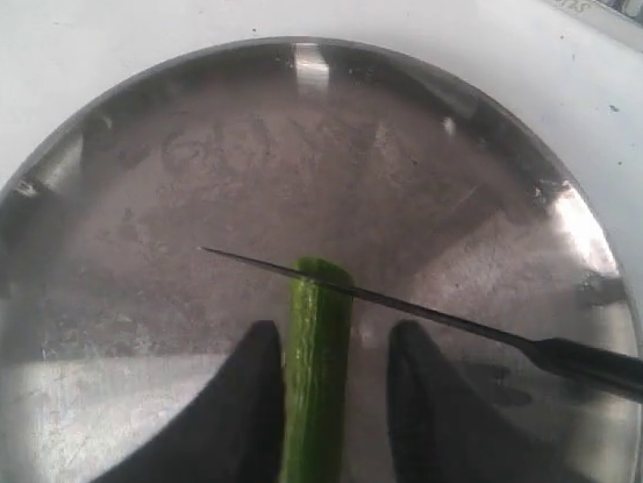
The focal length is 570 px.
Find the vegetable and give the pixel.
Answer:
(315, 412)

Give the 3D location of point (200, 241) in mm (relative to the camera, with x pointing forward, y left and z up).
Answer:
(240, 51, 0)

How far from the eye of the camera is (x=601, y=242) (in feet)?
0.824

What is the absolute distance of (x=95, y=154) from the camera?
0.789 feet

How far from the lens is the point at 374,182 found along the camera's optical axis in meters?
0.255

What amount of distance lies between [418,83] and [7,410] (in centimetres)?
21.3

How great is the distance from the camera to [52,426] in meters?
0.218

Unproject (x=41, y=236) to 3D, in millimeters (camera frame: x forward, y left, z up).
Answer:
(233, 112, 2)

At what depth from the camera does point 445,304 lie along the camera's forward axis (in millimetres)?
245

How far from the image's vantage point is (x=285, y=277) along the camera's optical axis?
0.790 feet

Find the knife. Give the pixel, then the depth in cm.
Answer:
(445,321), 24.0 cm

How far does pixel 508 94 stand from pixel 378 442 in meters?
0.172

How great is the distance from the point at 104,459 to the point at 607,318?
0.676 ft

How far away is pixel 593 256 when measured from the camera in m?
0.250

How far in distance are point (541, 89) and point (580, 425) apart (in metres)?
0.156

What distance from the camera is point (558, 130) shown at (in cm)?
27.5
